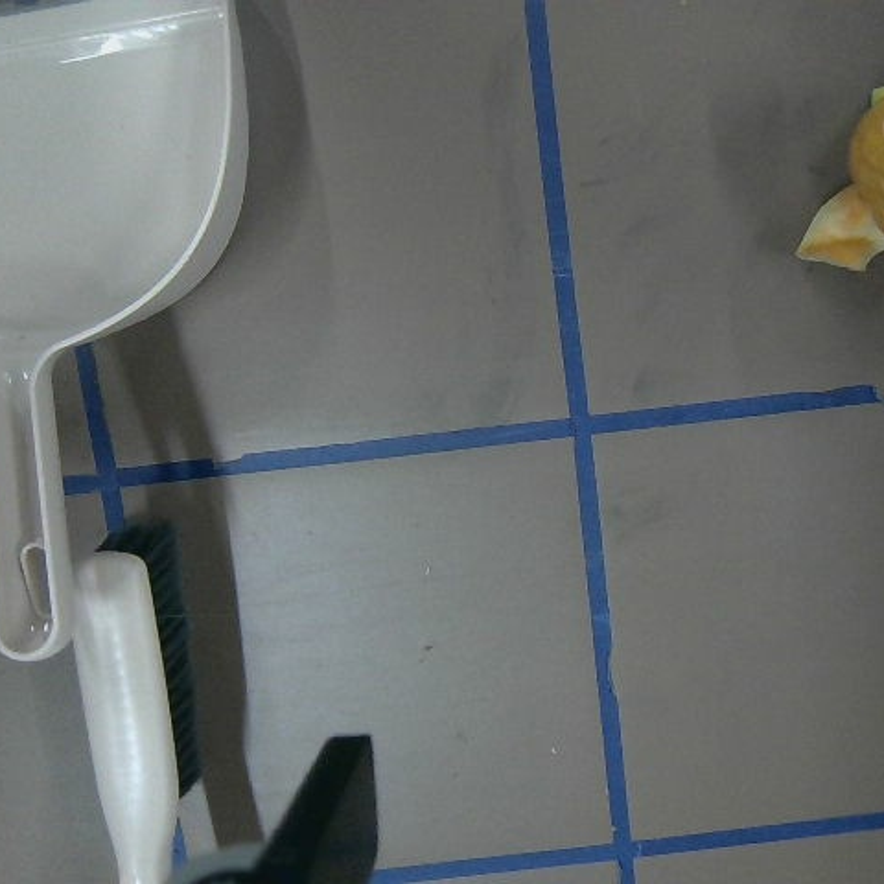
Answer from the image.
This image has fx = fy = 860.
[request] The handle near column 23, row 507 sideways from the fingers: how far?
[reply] 24.6 cm left
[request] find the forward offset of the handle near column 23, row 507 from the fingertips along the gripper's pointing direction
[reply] approximately 20.1 cm
